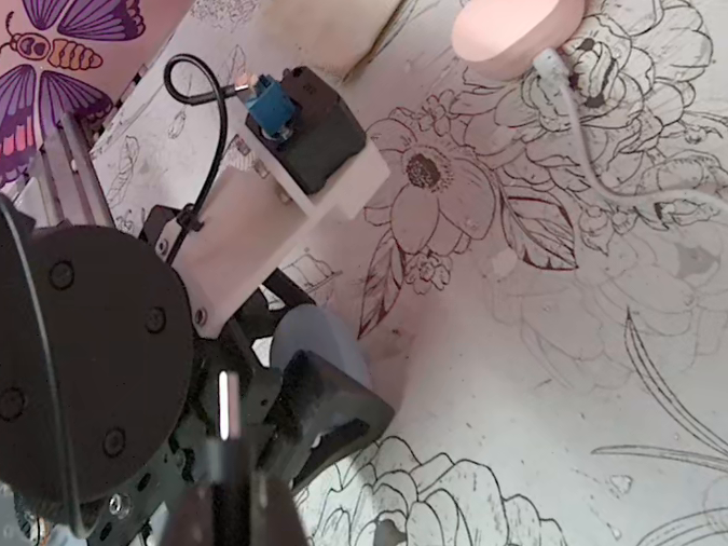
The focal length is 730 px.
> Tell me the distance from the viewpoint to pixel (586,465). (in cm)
28.9 centimeters.
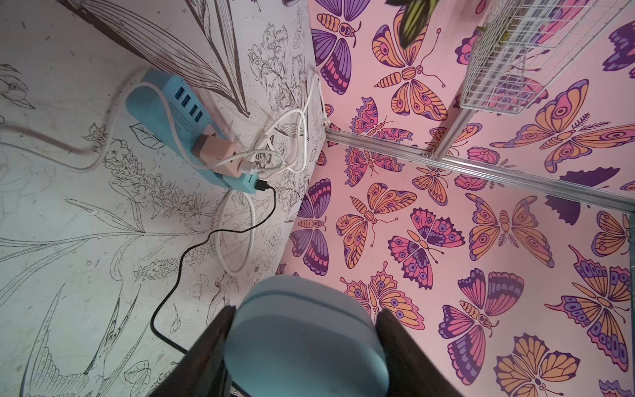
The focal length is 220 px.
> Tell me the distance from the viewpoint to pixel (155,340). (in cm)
31.4 centimeters.
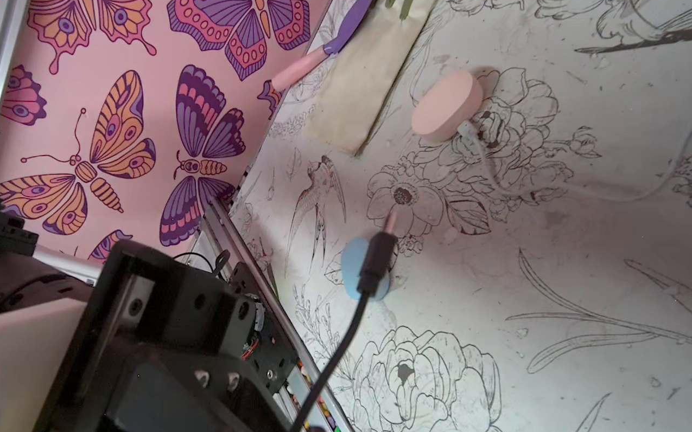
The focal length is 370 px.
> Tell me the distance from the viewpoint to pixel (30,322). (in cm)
7.9 centimeters.
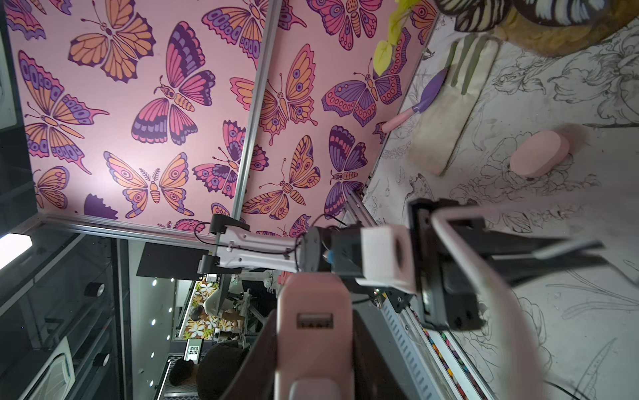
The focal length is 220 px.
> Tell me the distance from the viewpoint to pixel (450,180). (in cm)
43.8 centimeters.
